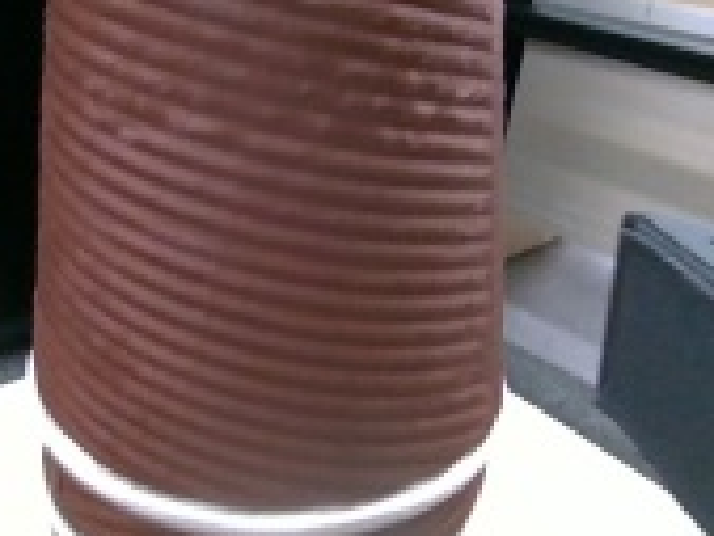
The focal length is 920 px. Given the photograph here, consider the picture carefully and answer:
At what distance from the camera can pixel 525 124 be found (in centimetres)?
179.5

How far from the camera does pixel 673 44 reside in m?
1.150

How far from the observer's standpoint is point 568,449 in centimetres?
60.6

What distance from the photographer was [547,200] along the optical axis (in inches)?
71.10

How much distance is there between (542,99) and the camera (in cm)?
175.4

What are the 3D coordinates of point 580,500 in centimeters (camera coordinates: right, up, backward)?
(12.6, -13.3, -56.6)

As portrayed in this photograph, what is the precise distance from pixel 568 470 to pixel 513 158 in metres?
1.306

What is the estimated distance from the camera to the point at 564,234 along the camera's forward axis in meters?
1.800

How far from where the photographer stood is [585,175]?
1730 millimetres

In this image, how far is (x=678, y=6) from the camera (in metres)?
1.465

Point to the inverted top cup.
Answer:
[276,107]

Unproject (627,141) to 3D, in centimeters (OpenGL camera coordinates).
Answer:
(45.4, 22.1, -165.3)
